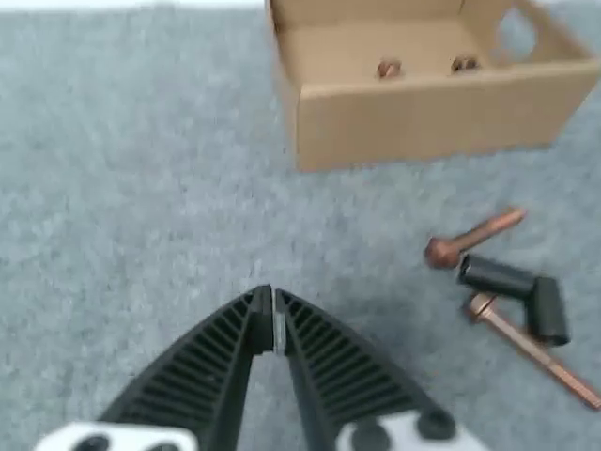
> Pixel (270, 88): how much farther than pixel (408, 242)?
8.6cm
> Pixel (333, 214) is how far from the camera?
27.0cm
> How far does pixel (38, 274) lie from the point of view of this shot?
24.0cm
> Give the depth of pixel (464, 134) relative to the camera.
28.6cm
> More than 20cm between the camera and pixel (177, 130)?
yep
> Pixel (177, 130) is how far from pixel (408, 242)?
18.4cm
